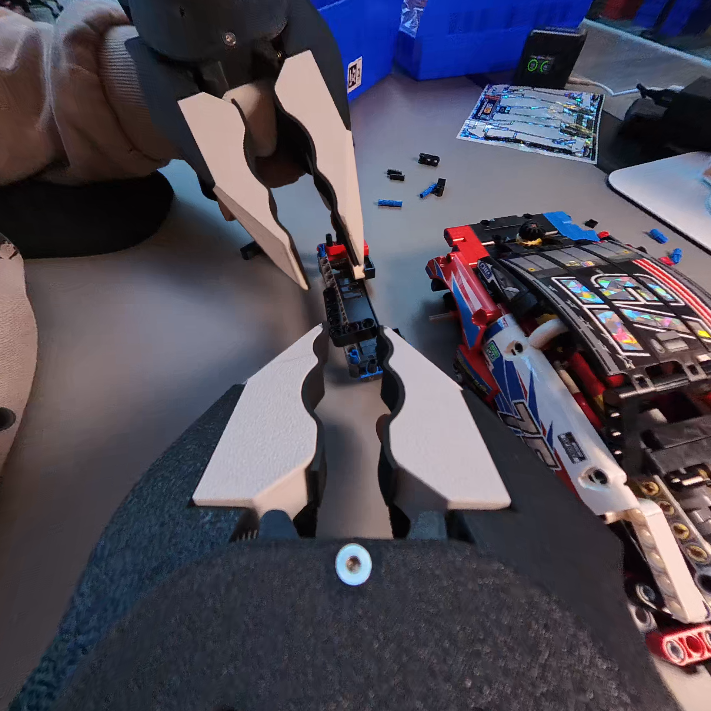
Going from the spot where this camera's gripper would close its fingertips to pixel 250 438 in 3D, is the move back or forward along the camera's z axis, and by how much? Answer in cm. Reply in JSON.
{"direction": "back", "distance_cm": 7.6}

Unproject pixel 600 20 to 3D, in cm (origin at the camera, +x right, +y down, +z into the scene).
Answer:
(273.3, -373.7, 332.8)

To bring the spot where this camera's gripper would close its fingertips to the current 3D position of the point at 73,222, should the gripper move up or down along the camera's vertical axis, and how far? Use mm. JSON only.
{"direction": "up", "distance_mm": 99}

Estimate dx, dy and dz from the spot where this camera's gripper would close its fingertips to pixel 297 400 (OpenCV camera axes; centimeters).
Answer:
(-1.7, 2.8, -6.4)

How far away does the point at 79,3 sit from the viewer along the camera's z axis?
0.186 metres

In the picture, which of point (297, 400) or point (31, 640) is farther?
point (31, 640)

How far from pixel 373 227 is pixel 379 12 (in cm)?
35.1

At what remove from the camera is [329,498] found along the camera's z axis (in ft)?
0.516

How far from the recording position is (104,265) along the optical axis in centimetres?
25.3

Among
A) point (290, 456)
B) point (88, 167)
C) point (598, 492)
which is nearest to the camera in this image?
point (290, 456)

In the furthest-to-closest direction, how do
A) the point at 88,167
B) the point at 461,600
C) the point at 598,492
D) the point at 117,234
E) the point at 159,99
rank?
the point at 117,234, the point at 88,167, the point at 159,99, the point at 598,492, the point at 461,600

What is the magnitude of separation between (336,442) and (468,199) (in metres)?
0.276

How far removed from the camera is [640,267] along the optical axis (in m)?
0.150

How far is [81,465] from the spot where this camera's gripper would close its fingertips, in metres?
0.172

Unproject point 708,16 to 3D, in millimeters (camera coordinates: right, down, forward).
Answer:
(3450, -3317, 2915)

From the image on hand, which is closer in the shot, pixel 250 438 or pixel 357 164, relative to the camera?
pixel 250 438

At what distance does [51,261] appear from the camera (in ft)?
0.842

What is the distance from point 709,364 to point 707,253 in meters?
0.227

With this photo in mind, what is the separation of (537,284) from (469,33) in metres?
0.533

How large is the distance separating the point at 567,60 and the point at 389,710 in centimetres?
66.9

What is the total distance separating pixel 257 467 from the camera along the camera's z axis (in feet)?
0.228

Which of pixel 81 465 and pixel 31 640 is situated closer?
pixel 31 640

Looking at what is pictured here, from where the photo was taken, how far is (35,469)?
0.544 feet

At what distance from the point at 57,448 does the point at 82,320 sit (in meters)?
0.100

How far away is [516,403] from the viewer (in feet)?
0.500

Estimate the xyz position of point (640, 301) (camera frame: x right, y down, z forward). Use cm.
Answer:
(13.0, -2.4, 13.6)

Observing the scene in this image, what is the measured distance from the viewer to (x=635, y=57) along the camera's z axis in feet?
8.714
